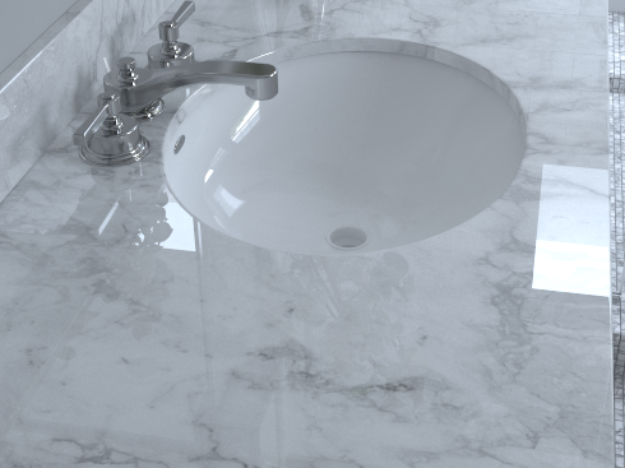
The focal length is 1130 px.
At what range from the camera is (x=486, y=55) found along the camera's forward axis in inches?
57.8

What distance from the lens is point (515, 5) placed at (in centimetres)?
161

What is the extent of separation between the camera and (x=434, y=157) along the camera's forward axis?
1454 mm

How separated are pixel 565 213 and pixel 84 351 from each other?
1.63 feet

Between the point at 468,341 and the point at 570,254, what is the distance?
0.56ft

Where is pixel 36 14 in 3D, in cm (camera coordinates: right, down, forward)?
(-31, -24, 125)

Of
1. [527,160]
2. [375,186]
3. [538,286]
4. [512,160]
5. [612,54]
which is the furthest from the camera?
[612,54]

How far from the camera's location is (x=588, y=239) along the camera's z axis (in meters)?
1.10

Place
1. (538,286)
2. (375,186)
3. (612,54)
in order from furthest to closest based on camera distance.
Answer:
1. (612,54)
2. (375,186)
3. (538,286)

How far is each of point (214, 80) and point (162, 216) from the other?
0.70 feet

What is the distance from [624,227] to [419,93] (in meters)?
2.66

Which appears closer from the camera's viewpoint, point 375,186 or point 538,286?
point 538,286

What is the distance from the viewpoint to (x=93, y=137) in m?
1.23

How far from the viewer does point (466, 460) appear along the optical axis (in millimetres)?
852

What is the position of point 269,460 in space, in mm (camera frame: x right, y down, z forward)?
(-32, 171, 857)

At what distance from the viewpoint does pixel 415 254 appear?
1084 mm

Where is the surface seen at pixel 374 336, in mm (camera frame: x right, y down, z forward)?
(54, 88, 981)

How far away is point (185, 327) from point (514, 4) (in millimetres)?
846

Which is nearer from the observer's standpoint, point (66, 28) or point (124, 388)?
point (124, 388)

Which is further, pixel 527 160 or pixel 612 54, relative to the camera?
pixel 612 54

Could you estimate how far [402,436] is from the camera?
2.87ft

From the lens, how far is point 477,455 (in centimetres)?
86

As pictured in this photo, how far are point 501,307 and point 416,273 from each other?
91 millimetres
